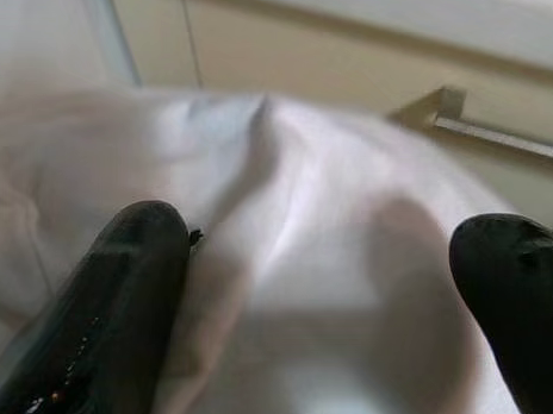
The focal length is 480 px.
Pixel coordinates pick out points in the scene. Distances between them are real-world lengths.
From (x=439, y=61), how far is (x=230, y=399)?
0.239m

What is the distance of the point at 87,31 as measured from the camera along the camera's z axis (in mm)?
325

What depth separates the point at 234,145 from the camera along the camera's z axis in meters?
0.124

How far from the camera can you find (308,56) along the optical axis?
300 mm

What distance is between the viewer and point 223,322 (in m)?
0.093

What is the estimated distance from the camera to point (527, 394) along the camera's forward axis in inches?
2.98

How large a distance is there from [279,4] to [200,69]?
10.4cm

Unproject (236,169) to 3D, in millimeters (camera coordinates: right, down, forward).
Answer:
(-10, -9, 119)

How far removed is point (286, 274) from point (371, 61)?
217mm

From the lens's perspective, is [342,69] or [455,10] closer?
[455,10]

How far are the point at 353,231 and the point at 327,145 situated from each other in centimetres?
2.3

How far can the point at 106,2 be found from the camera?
326 mm

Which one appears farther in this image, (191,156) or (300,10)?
(300,10)

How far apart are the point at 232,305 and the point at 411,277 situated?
3.9 cm

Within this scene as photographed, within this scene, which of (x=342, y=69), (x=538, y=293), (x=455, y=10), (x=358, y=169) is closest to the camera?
(x=538, y=293)

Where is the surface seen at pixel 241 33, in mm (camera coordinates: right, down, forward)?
(-23, -112, 309)

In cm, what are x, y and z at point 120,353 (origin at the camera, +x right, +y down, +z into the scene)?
(-2.1, 2.0, 6.6)

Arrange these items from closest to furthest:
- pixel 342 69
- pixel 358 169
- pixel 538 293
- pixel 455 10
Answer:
pixel 538 293 < pixel 358 169 < pixel 455 10 < pixel 342 69

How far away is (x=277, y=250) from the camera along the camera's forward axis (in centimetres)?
10.3

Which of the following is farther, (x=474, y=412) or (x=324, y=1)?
(x=324, y=1)

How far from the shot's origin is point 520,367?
77 mm

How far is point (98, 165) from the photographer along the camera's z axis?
12.4cm

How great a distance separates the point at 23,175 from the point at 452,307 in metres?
0.111
